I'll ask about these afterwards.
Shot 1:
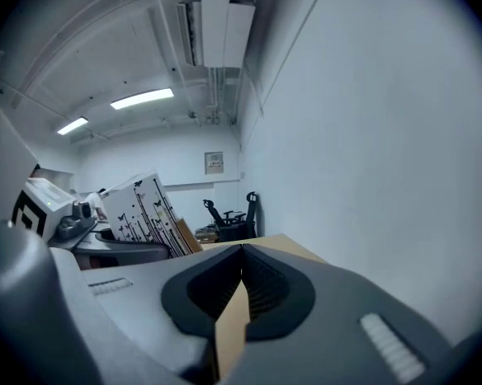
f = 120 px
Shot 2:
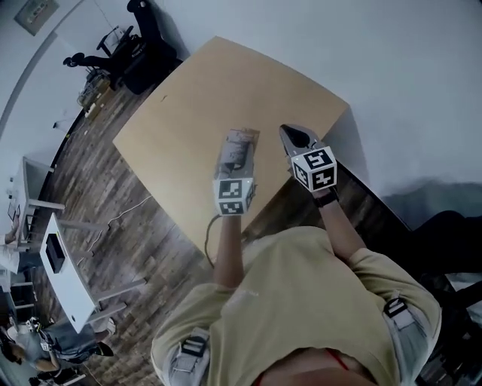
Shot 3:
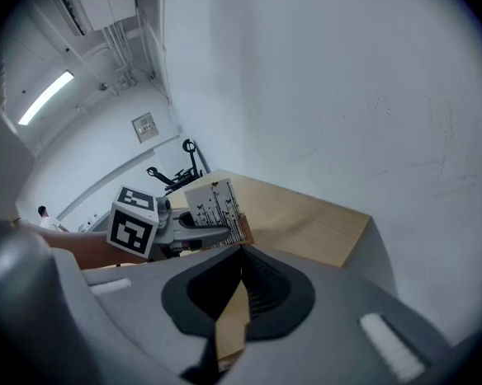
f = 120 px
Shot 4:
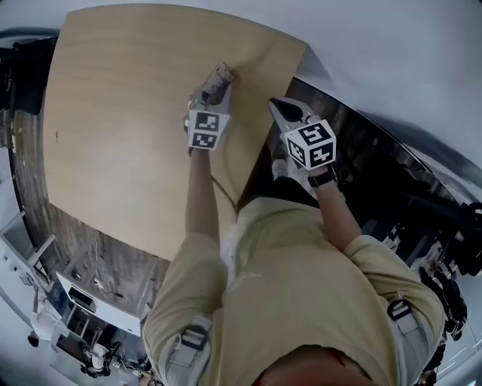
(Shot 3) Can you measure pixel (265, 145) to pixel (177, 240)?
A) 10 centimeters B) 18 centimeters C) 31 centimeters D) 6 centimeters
C
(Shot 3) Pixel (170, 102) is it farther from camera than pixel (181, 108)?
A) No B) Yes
B
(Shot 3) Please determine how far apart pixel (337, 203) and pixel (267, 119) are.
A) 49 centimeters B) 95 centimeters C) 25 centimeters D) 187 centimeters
C
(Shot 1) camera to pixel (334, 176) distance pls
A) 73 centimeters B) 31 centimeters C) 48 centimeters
C
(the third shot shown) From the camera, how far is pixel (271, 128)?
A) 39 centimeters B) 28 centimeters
B
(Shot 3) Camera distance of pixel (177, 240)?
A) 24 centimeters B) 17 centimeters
B
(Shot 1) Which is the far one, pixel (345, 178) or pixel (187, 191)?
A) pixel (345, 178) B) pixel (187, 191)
B
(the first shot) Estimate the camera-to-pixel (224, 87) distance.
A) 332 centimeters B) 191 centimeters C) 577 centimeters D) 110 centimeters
B
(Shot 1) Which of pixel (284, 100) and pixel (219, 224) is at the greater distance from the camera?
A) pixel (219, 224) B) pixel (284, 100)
A
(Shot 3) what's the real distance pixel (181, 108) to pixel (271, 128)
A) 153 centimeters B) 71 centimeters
A
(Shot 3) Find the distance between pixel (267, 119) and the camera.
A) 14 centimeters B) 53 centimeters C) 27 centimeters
C
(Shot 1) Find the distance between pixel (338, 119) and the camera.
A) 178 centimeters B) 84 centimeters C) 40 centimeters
C
